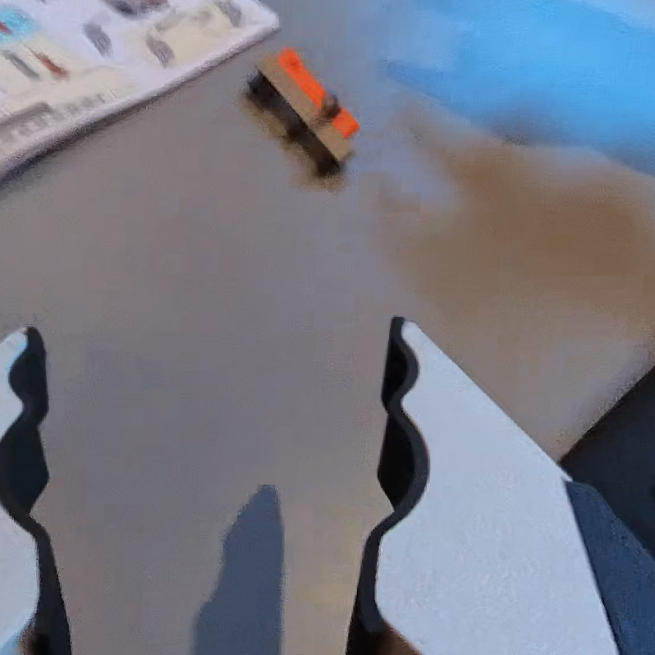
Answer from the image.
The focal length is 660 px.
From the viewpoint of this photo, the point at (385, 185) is 30 cm away.
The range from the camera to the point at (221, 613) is 19 cm.
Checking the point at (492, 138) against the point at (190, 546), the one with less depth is the point at (190, 546).
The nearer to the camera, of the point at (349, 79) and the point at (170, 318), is the point at (170, 318).
